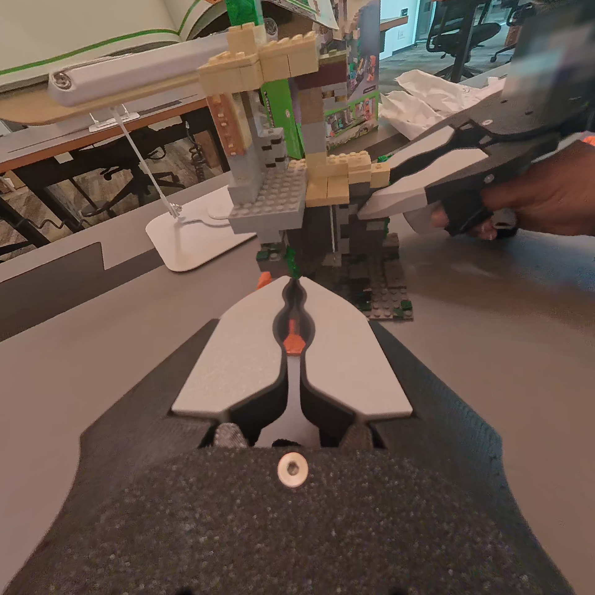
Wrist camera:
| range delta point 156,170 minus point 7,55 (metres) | 2.407 |
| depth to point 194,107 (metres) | 1.242 |
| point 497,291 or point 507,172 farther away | point 497,291 |
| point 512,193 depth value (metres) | 0.180 |
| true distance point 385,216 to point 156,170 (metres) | 3.105 |
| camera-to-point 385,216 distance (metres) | 0.204 |
